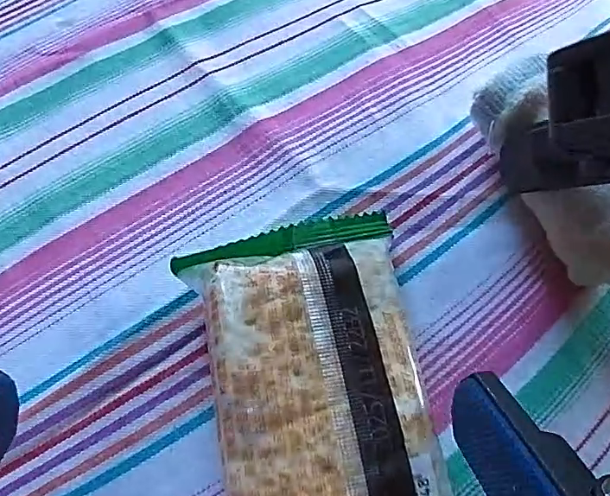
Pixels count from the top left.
Distance from the spot at <86, 26> to the spot at <240, 155> in centimetres?
Answer:
9.5
I want to know how far the spot at <240, 155> is from the camera. Answer in centimetres.
Answer:
16.7
What's the straight distance from the spot at <334, 136> over to the spot at <96, 107> in centimetres?
Answer:
8.4
The spot at <312, 190> vs the spot at <86, 26>: is the first one nearer the camera? Return a boolean.
Answer:
true
What depth does the camera see the spot at <96, 107> at in centimetres?
Answer:
17.3
How far does the camera sit from the spot at <334, 136> in centimetres?
Answer:
17.3
distance camera the spot at <262, 85>
Answer in centimetres.
Answer:
18.2
